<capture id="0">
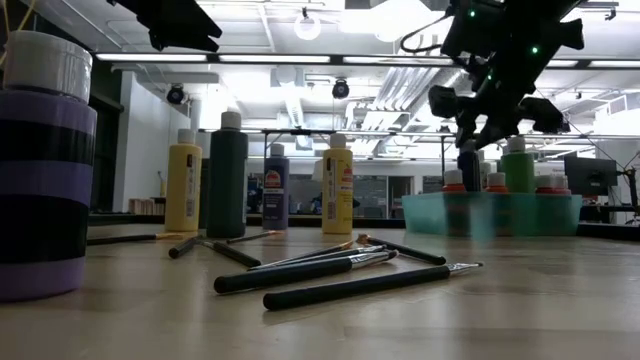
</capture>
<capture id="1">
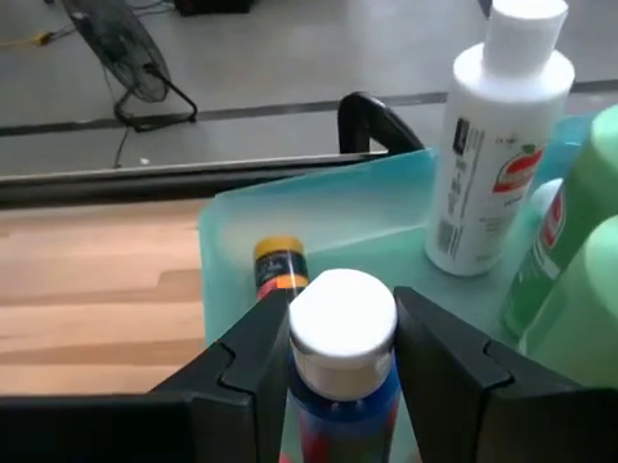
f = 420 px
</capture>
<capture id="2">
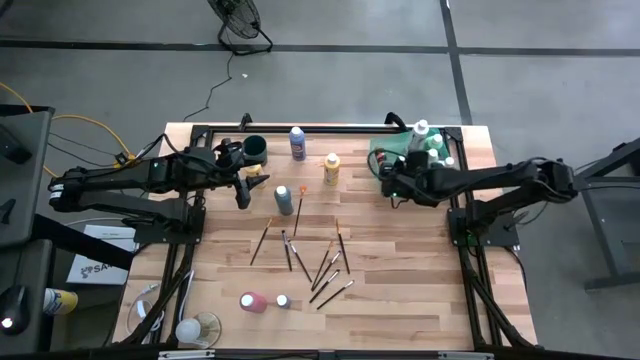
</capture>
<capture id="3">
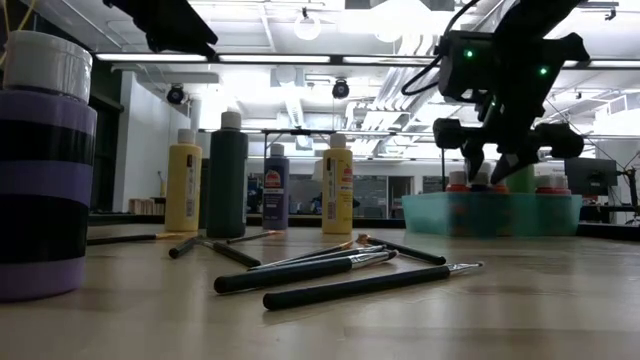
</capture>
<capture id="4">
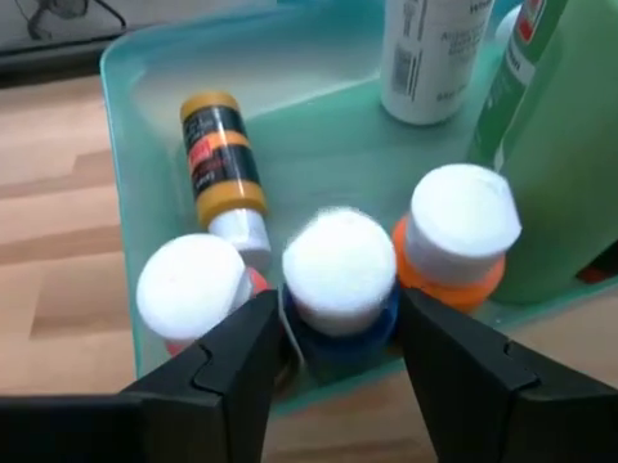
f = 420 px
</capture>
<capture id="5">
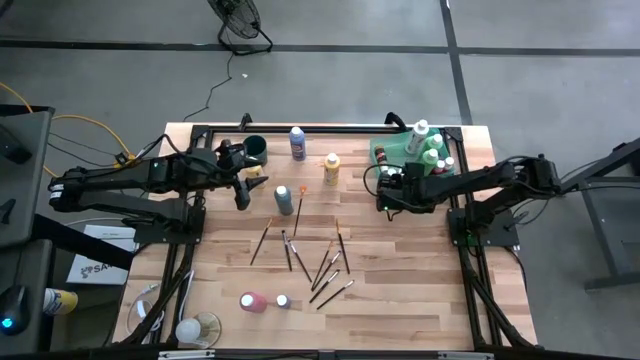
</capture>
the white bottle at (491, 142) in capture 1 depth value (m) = 0.186
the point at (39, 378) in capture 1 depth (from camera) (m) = 0.263
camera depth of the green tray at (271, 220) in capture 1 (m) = 0.270
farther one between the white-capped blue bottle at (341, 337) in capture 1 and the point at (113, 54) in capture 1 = point at (113, 54) in capture 1
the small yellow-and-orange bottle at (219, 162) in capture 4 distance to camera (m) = 0.201
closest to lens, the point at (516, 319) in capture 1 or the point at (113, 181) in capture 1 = point at (516, 319) in capture 1
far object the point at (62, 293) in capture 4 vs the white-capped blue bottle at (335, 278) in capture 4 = point at (62, 293) in capture 4
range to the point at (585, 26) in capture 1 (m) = 2.017
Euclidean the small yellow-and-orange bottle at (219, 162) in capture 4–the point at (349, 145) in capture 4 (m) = 0.080
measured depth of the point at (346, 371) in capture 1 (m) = 0.095
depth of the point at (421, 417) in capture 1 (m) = 0.082
